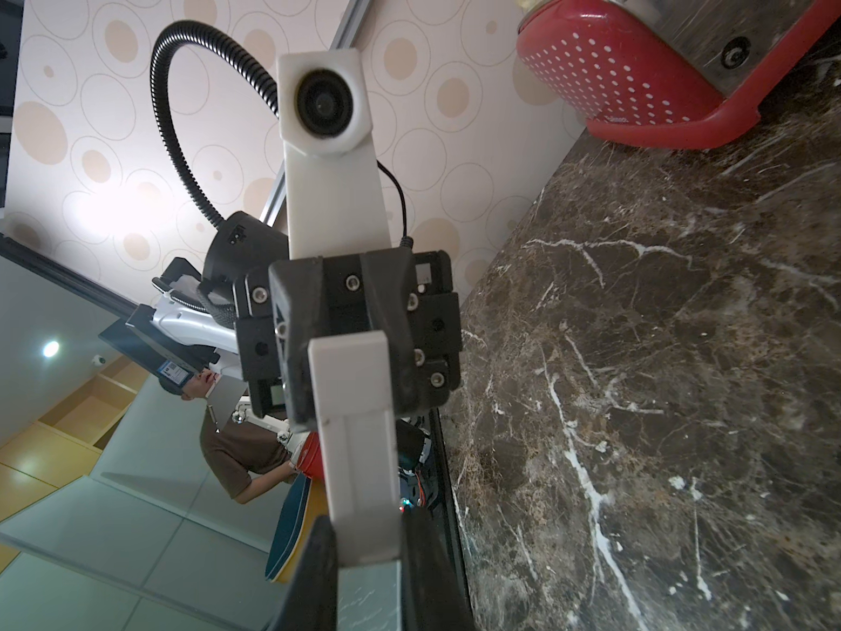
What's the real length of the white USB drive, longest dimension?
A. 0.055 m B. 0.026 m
A
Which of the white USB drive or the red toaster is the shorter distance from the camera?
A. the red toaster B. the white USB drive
B
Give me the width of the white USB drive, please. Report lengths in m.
0.018 m.
